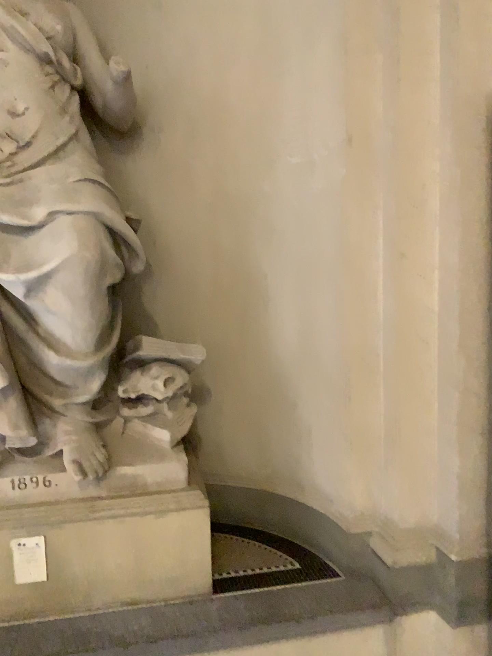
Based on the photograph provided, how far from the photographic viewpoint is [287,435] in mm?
3184

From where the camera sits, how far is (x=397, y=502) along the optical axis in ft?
8.91

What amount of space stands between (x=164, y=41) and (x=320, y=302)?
187 cm

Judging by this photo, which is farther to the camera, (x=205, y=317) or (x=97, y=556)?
(x=205, y=317)

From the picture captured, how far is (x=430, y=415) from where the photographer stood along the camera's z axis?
254cm

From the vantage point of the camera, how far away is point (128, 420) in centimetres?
274

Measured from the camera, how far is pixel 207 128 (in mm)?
3281

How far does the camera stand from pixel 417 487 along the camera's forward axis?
104 inches

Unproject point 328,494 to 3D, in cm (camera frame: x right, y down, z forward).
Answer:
(43, 90, 291)

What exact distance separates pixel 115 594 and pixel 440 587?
4.96ft

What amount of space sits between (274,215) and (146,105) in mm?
1091

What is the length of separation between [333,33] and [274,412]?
6.66ft

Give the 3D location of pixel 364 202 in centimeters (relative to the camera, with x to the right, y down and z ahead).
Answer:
(57, -61, 268)

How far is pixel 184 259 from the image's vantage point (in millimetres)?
3398

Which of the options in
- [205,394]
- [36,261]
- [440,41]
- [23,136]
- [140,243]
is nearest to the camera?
[36,261]

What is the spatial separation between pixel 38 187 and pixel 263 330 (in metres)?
1.46

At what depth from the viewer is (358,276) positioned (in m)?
2.72

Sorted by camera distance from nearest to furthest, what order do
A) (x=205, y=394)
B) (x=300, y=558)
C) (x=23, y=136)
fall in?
(x=23, y=136) < (x=300, y=558) < (x=205, y=394)

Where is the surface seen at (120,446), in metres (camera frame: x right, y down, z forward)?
(-0.61, 0.58, 2.65)

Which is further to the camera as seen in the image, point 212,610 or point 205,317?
point 205,317

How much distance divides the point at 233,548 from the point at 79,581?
0.91 m

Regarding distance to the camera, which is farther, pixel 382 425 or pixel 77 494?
pixel 382 425

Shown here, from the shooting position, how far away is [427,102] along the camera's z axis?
2.47 m
